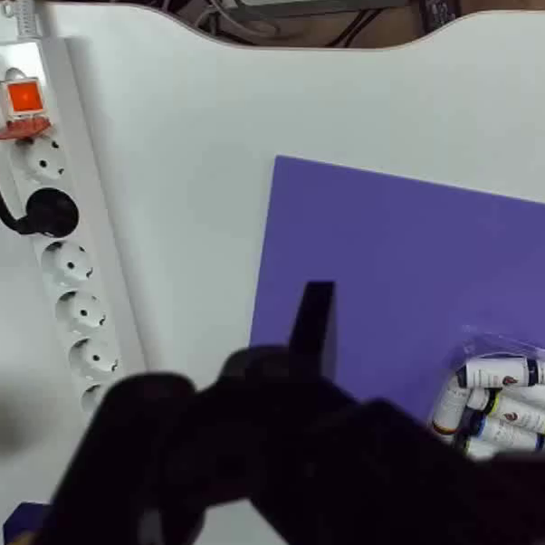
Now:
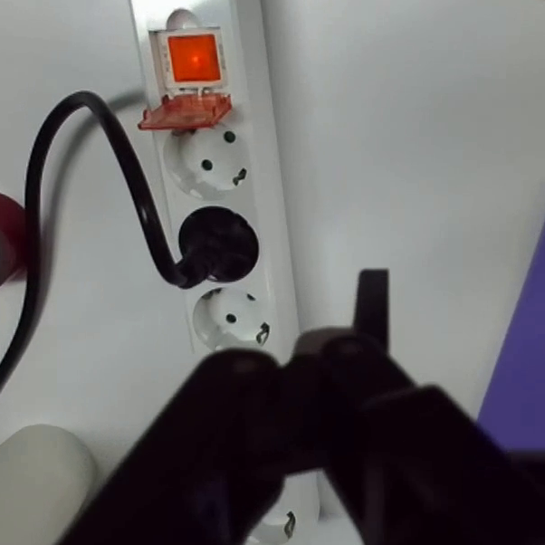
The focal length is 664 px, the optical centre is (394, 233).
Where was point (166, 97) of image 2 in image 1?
[9, 121]
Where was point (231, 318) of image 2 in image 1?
[70, 265]
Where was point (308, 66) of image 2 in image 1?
[106, 98]
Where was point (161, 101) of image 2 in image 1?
[6, 124]
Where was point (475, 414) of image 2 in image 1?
[250, 322]
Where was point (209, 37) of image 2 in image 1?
[33, 83]
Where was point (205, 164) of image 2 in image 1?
[42, 163]
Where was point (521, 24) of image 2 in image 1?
[234, 65]
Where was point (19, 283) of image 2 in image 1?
out of view
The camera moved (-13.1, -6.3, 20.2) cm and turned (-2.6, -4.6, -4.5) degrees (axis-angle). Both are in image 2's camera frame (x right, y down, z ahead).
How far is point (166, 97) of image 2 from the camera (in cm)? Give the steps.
In image 1: (9, 121)
Lens distortion: small
Without the rotation = (9, 121) rotated by (2.6, 4.6, 4.5) degrees = (85, 68)
Parallax in x = 85 - 166 = -81 px
Pixels from centre = 85 - 394 = -309 px
Depth = (focal length * move right - pixels from centre * move ahead) / parallax = (664 * (-13.1) - (-309) * 20.2) / (-81) = (-8698.4 - (-6241.8)) / (-81) = -2456.6 / (-81) = 30.3 cm
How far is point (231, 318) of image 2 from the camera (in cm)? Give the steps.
In image 1: (70, 265)
Lens distortion: small
Without the rotation = (70, 265) rotated by (2.6, 4.6, 4.5) degrees = (133, 212)
Parallax in y = 212 - 318 = -106 px
Pixels from centre = 212 - 233 = -21 px
Depth = (focal length * move down - pixels from centre * move ahead) / parallax = (664 * (-6.3) - (-21) * 20.2) / (-106) = (-4183.2 - (-424.2)) / (-106) = -3759 / (-106) = 35.5 cm
